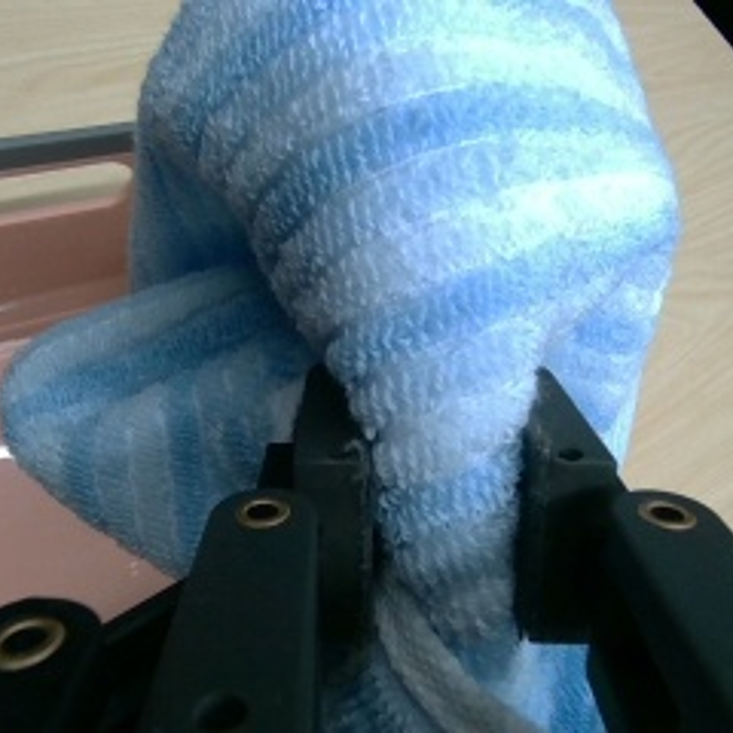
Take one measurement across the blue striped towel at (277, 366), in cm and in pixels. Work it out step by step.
True size ≈ 10.9 cm
Edge pixels: (10, 366), (642, 366)
Size in the image = 642 - 10 = 632 px
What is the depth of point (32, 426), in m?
0.110
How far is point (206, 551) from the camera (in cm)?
6.4
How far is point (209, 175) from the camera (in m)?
0.093
